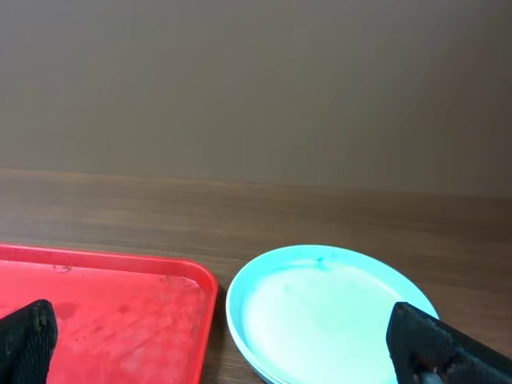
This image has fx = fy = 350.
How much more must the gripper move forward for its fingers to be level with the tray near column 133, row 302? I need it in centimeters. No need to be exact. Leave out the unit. 20
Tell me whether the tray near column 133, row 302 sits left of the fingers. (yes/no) Yes.
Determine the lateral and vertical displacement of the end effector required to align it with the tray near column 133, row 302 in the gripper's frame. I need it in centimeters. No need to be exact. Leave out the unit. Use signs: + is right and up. -9, -18
